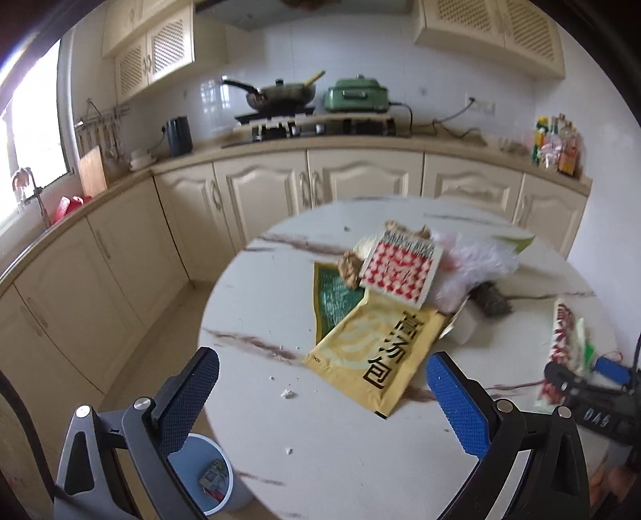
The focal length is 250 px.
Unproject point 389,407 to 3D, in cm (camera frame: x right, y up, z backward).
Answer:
(4.9, -9.4, -16.4)

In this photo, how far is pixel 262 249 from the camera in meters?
0.355

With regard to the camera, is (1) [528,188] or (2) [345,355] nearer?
(2) [345,355]

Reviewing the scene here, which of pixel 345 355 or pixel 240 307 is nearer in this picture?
pixel 345 355

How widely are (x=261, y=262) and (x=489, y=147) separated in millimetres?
1194

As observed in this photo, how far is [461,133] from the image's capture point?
1045mm

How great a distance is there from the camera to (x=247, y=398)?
0.176 m

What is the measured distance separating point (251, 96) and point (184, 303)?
1087 millimetres

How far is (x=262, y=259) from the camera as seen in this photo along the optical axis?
1.085 ft

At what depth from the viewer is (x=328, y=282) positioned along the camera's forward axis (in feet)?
0.934

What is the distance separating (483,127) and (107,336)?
2044 mm

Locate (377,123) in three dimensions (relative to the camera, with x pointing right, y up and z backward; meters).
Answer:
(0.246, 0.680, -0.953)

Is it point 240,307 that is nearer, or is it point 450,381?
point 450,381

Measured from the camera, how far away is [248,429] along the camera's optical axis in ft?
0.509

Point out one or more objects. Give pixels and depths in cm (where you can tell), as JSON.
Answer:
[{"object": "dark green packet", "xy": [337, 300], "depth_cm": 26.0}, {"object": "red-and-white checked packet", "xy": [401, 268], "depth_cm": 24.1}, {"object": "round marble table", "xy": [353, 452], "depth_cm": 13.9}, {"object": "blue bin", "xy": [208, 484]}, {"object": "yellow packet", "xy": [377, 352], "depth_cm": 20.1}]

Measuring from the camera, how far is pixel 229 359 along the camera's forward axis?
20.6cm

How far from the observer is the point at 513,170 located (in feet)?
2.161

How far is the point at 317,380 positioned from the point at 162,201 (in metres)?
1.262
